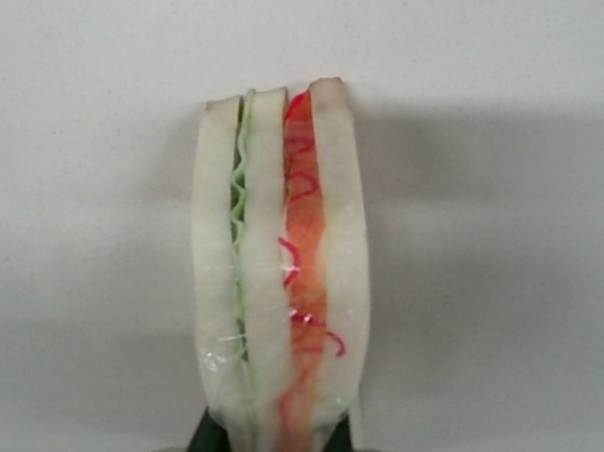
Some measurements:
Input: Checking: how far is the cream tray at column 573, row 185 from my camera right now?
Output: 19.3 cm
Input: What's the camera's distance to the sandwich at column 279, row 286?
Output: 12.9 cm
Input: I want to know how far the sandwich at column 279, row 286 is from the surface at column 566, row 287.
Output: 13.2 cm
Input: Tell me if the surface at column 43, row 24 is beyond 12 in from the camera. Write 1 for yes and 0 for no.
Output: 0
